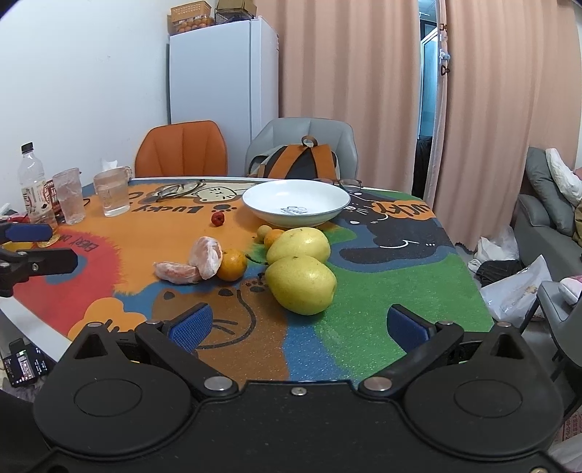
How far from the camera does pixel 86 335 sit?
6.8cm

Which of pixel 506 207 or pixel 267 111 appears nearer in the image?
pixel 267 111

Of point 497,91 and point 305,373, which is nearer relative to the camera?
point 305,373

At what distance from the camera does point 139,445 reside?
0.03 meters

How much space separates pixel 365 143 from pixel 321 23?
0.87 m

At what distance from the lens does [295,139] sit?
108.6cm

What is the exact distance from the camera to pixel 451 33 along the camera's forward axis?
1.12 meters

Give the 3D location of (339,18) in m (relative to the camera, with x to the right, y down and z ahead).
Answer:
(0.259, -1.397, 1.272)

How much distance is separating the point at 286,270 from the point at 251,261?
118 mm

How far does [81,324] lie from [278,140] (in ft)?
3.32

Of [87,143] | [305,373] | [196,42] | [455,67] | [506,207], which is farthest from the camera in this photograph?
[506,207]

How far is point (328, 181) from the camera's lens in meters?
0.67

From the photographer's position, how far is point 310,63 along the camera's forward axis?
145.3 centimetres

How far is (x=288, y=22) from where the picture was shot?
131.4 centimetres

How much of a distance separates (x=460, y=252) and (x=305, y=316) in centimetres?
192.5

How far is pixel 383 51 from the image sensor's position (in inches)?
52.22

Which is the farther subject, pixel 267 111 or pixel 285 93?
pixel 285 93

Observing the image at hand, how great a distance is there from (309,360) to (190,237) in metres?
0.30

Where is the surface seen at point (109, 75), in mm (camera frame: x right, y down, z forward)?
(-818, -716, 794)

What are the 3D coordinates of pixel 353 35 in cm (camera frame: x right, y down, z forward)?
(33.9, -127.0, 130.9)

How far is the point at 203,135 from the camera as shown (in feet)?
3.98

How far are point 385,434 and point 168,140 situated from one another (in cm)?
144.0

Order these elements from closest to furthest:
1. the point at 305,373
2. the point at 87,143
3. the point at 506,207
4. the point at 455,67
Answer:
1. the point at 305,373
2. the point at 87,143
3. the point at 455,67
4. the point at 506,207
